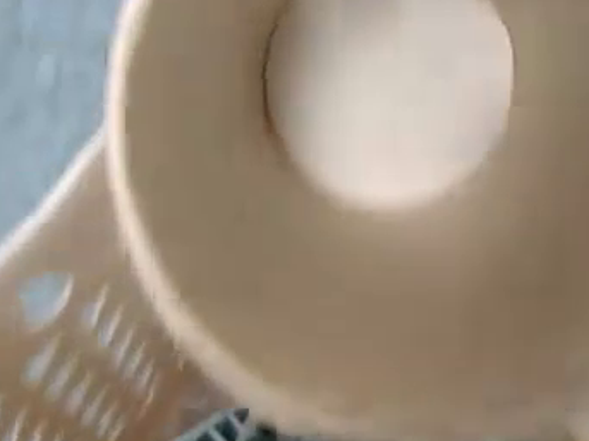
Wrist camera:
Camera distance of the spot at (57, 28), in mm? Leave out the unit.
311
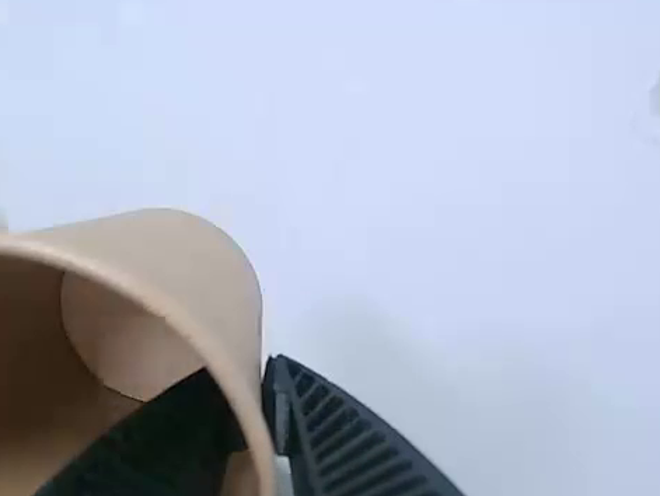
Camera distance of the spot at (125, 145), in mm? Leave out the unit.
407
